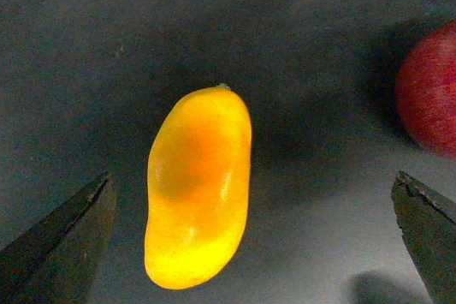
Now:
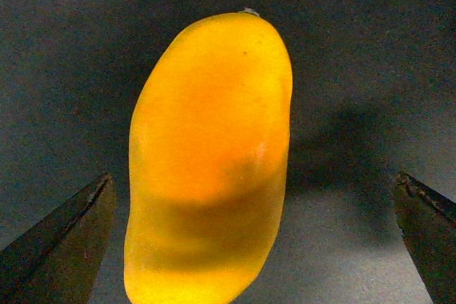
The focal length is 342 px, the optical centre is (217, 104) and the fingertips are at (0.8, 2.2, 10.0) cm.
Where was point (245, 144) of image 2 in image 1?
[220, 172]
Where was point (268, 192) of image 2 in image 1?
[235, 201]
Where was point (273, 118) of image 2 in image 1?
[237, 155]
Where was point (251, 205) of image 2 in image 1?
[224, 209]
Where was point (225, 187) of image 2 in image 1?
[208, 198]
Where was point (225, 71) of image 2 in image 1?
[206, 127]
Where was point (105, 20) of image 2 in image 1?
[125, 88]
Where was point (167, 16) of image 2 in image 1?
[168, 86]
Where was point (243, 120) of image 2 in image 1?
[218, 157]
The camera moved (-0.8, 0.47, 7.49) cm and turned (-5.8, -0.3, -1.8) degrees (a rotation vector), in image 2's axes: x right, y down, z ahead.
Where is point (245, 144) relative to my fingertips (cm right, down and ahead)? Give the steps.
In image 1: (220, 172)
Lens distortion: small
With the camera's turn undone = (220, 172) rotated by (5.8, 0.3, 1.8) degrees = (220, 137)
Shift in x = 220 − 245 = -25 px
Pixels from centre = 220 − 217 = 3 px
Depth = (focal length × move right − pixels from centre × move ahead) ÷ shift = (342 × (-0.8) − 3 × 7.49) ÷ (-25) = (-273.6 − 22.47) ÷ (-25) = -296.07 ÷ (-25) = 11.8 cm
Right of the camera = (x − centre x) × depth ÷ focal length = (245 − 217) × 11.8 ÷ 342 = 1.0 cm
Down from the camera = (y − centre y) × depth ÷ focal length = (144 − 104) × 11.8 ÷ 342 = 1.4 cm
Offset = (right, down, depth) − fingertips = (1.0, 1.4, 11.8) − (0.8, 2.2, 10.0) = (0.2, -0.8, 1.8) cm
Would closing now pinch that exact spot? no
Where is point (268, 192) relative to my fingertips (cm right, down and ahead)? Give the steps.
In image 1: (235, 201)
Lens distortion: small
With the camera's turn undone = (235, 201) rotated by (5.8, 0.3, 1.8) degrees = (234, 165)
Shift in x = 234 − 268 = -34 px
Pixels from centre = 234 − 217 = 17 px
Depth = (focal length × move right − pixels from centre × move ahead) ÷ shift = (342 × (-0.8) − 17 × 7.49) ÷ (-34) = (-273.6 − 127.33) ÷ (-34) = -400.93 ÷ (-34) = 11.8 cm
Right of the camera = (x − centre x) × depth ÷ focal length = (268 − 217) × 11.8 ÷ 342 = 1.8 cm
Down from the camera = (y − centre y) × depth ÷ focal length = (192 − 104) × 11.8 ÷ 342 = 3.0 cm
Offset = (right, down, depth) − fingertips = (1.8, 3.0, 11.8) − (0.8, 2.2, 10.0) = (1.0, 0.8, 1.8) cm
Would closing now pinch that exact spot? maybe
